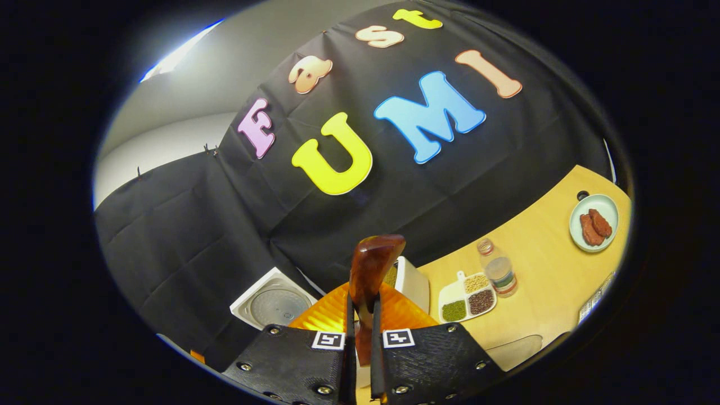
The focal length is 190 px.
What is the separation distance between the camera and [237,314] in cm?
31.1

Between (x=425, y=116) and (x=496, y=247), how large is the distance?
20.55 inches

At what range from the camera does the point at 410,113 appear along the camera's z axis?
545mm

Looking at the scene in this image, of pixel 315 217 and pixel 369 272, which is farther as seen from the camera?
pixel 315 217

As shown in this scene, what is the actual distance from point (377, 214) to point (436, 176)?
28.4 centimetres

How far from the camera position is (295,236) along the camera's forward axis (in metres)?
0.882

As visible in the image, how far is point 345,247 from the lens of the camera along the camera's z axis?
2.710 ft

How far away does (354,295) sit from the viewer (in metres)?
0.103

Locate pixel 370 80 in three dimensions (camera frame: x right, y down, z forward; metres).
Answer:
(0.036, -0.551, 0.540)

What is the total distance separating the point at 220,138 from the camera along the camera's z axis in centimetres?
162.9

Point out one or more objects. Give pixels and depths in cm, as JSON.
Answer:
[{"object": "wooden spoon", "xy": [368, 270], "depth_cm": 9.2}, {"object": "divided grain tray", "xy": [467, 298], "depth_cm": 36.5}]

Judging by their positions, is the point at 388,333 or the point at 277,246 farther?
the point at 277,246

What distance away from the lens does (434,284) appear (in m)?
0.514

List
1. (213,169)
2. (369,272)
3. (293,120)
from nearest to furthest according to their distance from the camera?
(369,272) → (293,120) → (213,169)

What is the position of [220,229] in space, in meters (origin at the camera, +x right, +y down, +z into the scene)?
(-0.848, 0.166, 0.835)

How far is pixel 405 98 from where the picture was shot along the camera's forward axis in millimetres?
530

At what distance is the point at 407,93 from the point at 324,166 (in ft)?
1.527

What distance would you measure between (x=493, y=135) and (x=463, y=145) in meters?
0.135
